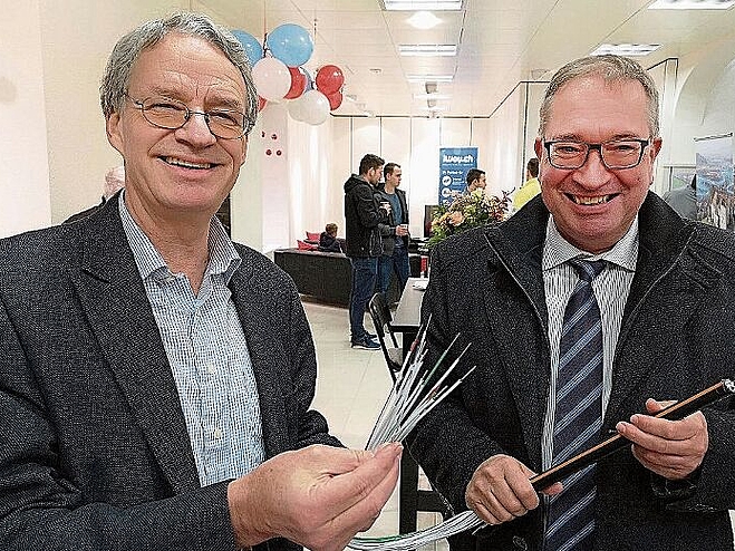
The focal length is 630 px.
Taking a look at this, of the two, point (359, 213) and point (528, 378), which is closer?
point (528, 378)

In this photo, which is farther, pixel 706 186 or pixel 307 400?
pixel 706 186

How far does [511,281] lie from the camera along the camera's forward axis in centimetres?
127

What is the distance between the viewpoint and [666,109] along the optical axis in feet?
27.5

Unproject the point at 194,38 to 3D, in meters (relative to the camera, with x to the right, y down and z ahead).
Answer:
(-0.26, -0.35, 0.94)

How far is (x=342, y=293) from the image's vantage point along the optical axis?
27.2ft

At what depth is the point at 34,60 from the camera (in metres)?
3.38

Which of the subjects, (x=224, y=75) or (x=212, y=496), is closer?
(x=212, y=496)

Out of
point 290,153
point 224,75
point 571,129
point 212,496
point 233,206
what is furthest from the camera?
point 290,153

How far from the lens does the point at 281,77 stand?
5123 millimetres

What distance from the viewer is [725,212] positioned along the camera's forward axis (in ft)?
16.0

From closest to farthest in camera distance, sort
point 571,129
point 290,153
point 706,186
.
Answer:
point 571,129 → point 706,186 → point 290,153

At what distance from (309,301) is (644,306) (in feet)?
24.8

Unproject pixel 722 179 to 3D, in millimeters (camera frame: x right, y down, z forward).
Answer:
(2910, -791, 5113)

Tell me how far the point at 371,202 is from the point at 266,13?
1999mm

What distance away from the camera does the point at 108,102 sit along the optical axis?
100 centimetres

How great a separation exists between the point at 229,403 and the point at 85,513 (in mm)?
273

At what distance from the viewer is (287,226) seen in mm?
10431

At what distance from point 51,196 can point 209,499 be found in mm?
3212

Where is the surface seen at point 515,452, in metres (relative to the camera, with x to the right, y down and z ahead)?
(0.29, 0.35, 1.24)

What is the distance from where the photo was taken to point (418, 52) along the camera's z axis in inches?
288

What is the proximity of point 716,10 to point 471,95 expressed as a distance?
20.0 ft

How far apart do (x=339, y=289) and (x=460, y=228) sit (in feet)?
14.1
